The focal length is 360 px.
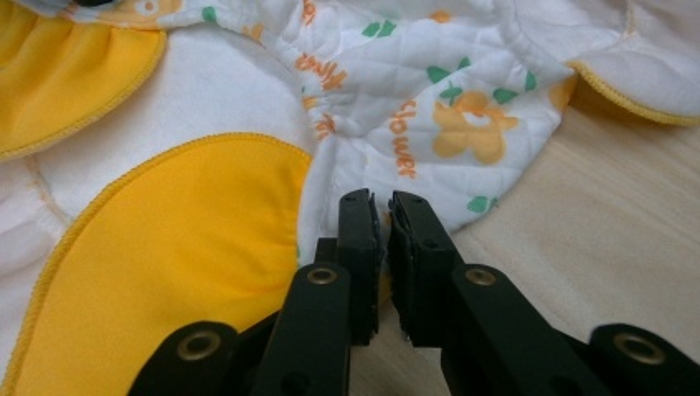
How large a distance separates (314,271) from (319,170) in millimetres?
33

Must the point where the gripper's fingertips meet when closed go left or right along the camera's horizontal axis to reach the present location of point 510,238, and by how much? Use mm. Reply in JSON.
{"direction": "right", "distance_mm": 44}

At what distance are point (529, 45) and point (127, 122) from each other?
137mm

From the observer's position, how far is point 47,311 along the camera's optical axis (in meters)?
0.10

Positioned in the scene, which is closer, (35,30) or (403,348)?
(403,348)

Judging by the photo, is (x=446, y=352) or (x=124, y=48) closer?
(x=446, y=352)

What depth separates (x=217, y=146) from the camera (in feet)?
0.38

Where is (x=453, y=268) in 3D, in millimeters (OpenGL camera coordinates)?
(21, -14, -71)

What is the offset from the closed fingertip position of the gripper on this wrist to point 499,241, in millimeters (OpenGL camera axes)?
(40, -8, -4)

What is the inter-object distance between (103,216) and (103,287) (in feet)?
0.07

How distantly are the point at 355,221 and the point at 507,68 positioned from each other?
0.07m

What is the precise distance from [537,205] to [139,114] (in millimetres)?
145

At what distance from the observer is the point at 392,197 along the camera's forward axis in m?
0.10

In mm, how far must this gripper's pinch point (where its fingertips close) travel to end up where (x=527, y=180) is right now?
56

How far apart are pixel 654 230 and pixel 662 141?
36 mm

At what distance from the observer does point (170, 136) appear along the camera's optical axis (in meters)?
0.13

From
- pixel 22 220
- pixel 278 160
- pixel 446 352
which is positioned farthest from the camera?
pixel 22 220

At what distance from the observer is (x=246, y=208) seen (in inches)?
3.99

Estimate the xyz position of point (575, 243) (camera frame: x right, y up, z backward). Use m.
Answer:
(0.074, -0.015, -0.117)

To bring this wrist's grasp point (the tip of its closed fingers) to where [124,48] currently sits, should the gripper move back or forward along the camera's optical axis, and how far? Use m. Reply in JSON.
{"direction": "forward", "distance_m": 0.025}

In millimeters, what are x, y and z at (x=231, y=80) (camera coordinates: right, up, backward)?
(-44, 44, -135)

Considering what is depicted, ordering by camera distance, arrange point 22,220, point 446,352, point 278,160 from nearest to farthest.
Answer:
point 446,352 → point 278,160 → point 22,220

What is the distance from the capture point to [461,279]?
6.7cm

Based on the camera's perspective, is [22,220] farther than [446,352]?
Yes

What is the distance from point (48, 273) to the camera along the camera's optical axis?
102 millimetres

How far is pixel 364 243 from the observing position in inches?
2.89

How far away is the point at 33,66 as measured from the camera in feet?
0.43
